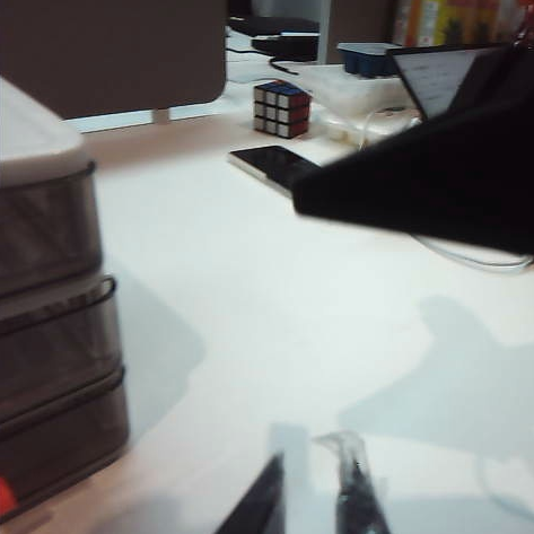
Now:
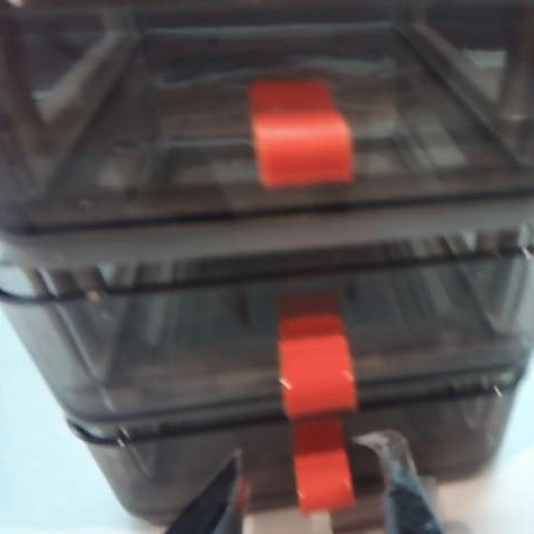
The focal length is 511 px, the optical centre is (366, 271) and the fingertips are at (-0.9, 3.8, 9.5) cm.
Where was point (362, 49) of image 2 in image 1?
out of view
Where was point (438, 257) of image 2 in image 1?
[46, 319]
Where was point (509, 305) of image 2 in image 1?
[96, 339]
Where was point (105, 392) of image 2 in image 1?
out of view
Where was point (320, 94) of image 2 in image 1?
out of view
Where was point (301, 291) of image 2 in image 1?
out of view
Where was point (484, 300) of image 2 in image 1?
[83, 339]
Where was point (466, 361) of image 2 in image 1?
[77, 383]
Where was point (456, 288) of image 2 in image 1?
[64, 335]
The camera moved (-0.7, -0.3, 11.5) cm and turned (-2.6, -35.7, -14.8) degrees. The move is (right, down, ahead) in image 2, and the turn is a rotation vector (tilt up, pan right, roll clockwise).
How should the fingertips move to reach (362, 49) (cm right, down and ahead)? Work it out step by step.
Match in image 1: out of view, so can't triangulate
Estimated depth ≈ 9.9 cm
Right of the camera = (x - centre x) × depth / focal length = (362 - 366) × 9.9 / 511 = -0.1 cm
Down from the camera = (y - centre y) × depth / focal length = (49 - 271) × 9.9 / 511 = -4.3 cm
From the fingertips = (right, down, depth) - fingertips = (-0.1, -4.3, 9.9) - (-0.9, 3.8, 9.5) = (0.8, -8.1, 0.4) cm
Would closing now pinch that exact spot? no
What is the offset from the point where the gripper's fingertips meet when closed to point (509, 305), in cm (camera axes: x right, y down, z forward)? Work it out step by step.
Match in image 1: (96, 339)
Lens distortion: small
Corrected for the turn = (96, 339) rotated by (2.6, 35.7, 14.8) degrees = (429, 285)
Shift in x = 429 - 509 = -80 px
Pixels from centre = 429 - 366 = 63 px
Depth = (focal length × move right - pixels from centre × move ahead) / shift = (511 × (-0.7) - 63 × 11.5) / (-80) = (-357.7 - 724.5) / (-80) = -1082.2 / (-80) = 13.5 cm
Right of the camera = (x - centre x) × depth / focal length = (509 - 366) × 13.5 / 511 = 3.8 cm
Down from the camera = (y - centre y) × depth / focal length = (305 - 271) × 13.5 / 511 = 0.9 cm
From the fingertips = (right, down, depth) - fingertips = (3.8, 0.9, 13.5) - (-0.9, 3.8, 9.5) = (4.7, -2.9, 4.0) cm
Would closing now pinch that exact spot? no
